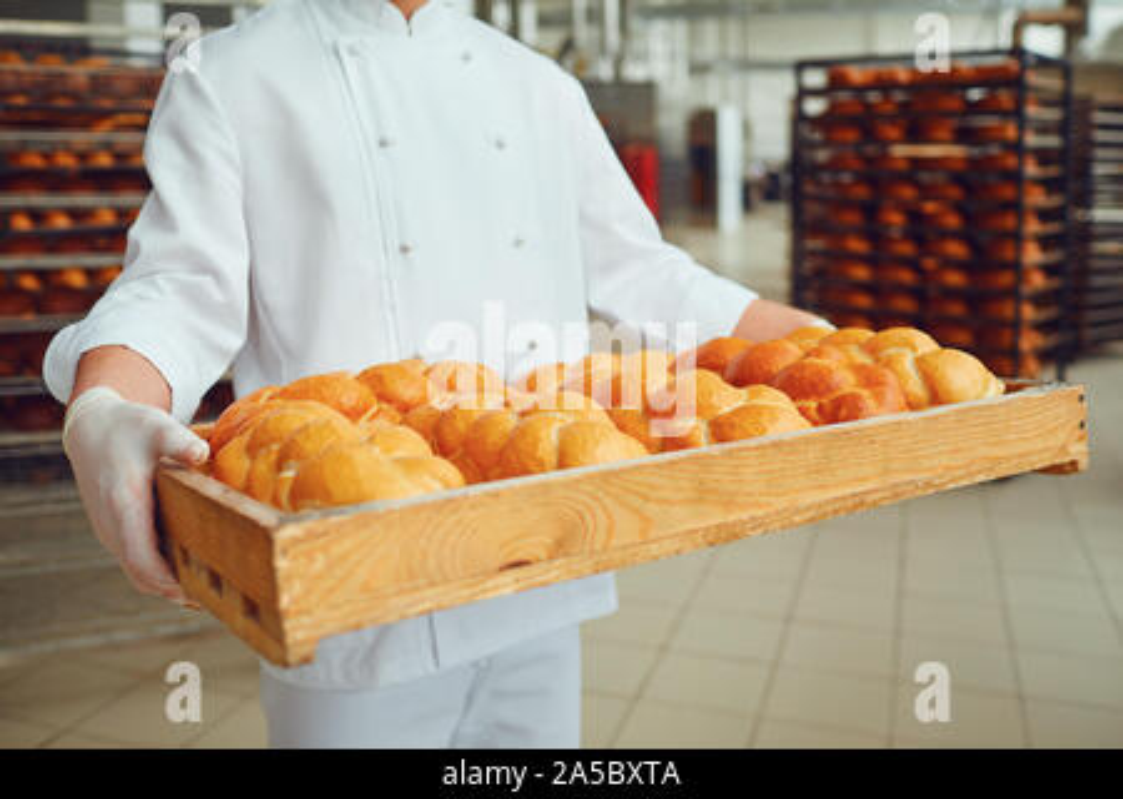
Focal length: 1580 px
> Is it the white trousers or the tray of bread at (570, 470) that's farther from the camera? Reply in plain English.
Measured from the camera, the farther of the white trousers and the tray of bread at (570, 470) is the white trousers.
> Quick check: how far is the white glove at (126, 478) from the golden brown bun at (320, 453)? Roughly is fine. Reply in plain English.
Going straight from the white glove at (126, 478) to the golden brown bun at (320, 453) covers 19 centimetres.
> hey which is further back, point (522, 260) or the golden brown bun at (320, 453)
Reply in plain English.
Out of point (522, 260) and the golden brown bun at (320, 453), the one further from the camera is point (522, 260).
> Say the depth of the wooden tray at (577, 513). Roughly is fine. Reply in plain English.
In camera coordinates, the wooden tray at (577, 513) has a depth of 121 centimetres.
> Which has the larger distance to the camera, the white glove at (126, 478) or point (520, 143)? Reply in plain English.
Looking at the white glove at (126, 478) and point (520, 143), the one further back is point (520, 143).
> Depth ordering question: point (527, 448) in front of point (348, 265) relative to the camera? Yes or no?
yes
